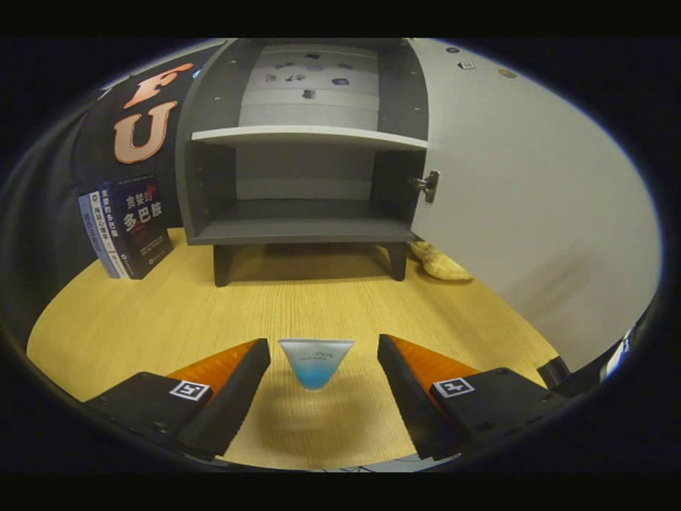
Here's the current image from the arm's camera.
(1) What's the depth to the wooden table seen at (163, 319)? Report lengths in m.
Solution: 0.272 meters.
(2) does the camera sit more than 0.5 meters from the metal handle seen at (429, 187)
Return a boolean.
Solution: False
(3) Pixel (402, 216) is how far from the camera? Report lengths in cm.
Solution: 50.4 centimeters.
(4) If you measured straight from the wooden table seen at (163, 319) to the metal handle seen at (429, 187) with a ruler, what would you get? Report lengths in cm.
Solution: 51.0 centimeters.
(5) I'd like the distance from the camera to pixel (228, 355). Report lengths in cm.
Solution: 11.1 centimeters.
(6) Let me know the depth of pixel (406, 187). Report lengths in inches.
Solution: 18.3 inches.
